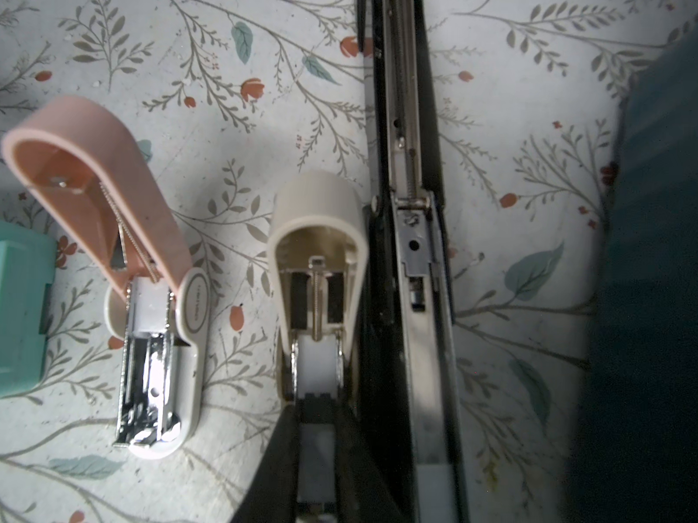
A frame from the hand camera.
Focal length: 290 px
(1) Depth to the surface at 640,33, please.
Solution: The surface at 640,33 lies at roughly 162 millimeters from the camera.
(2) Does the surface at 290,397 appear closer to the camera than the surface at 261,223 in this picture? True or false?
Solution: true
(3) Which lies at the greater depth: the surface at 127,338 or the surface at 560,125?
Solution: Of the two, the surface at 127,338 and the surface at 560,125, the farther is the surface at 560,125.
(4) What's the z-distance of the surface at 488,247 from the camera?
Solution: The depth of the surface at 488,247 is 136 millimeters.
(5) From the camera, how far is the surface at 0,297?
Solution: The surface at 0,297 lies at roughly 90 millimeters from the camera.
